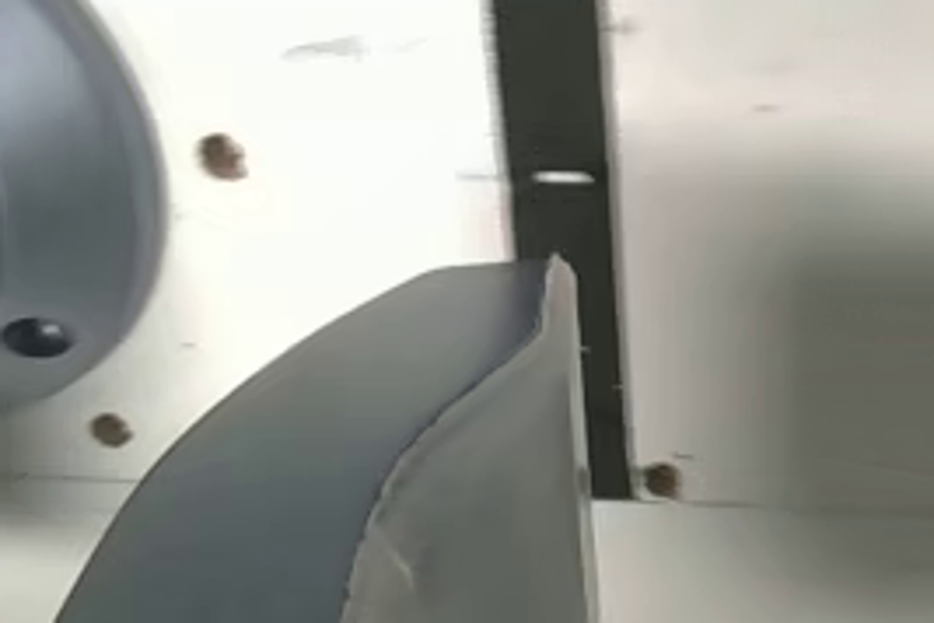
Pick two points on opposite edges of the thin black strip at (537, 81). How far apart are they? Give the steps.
Real size: about 1.9 cm
Opposite edges: (495, 85), (607, 76)
Size in pixels = sqrt((607 - 495)^2 + (85 - 76)^2) = 112 px
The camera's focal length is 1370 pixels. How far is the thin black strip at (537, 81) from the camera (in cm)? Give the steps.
Depth = focal length * real size / size in pixels = 1370 * 1.9 / 112 = 23.2 cm
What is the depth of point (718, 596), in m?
0.282
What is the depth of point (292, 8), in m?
0.232
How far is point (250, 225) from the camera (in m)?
0.255
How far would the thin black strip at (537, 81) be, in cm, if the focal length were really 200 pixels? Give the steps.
Depth = focal length * real size / size in pixels = 200 * 1.9 / 112 = 3.4 cm
